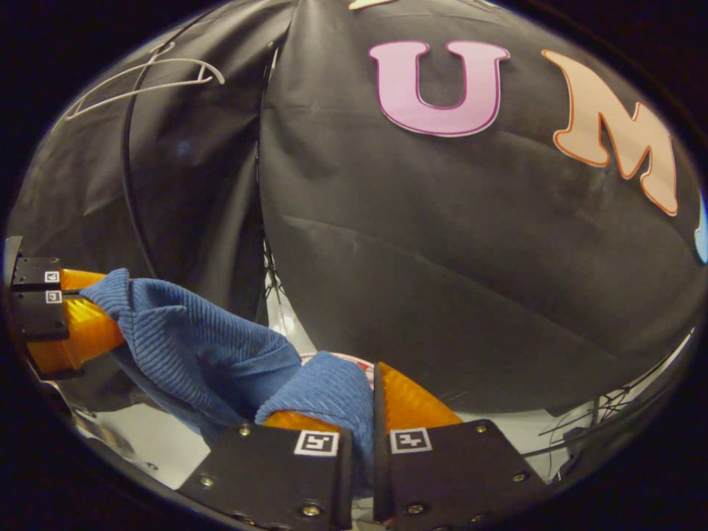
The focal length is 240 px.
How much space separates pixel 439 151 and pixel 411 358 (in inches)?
23.04

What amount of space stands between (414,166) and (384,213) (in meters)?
0.13

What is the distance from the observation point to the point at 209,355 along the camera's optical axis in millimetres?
119

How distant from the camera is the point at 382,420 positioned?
0.07 m

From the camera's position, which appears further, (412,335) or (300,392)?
(412,335)

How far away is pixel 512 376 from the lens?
1.515 feet

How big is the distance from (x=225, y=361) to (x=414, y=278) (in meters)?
0.43

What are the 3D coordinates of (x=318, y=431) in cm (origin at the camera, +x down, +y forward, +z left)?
(7.1, 6.8, 1.4)

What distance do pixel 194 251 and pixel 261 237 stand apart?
0.714 ft

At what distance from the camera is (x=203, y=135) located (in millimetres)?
406

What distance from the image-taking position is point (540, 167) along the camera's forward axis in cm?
26.5

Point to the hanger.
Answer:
[144, 78]

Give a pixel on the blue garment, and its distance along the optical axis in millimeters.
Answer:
(203, 346), 117 millimeters

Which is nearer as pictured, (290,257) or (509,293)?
(509,293)

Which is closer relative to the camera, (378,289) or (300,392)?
(300,392)

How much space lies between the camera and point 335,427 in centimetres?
7.0

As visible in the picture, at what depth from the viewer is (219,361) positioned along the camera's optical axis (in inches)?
4.86

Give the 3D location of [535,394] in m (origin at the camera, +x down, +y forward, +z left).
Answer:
(0.444, 0.454, -0.553)

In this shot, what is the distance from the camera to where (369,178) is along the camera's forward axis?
1.539 feet
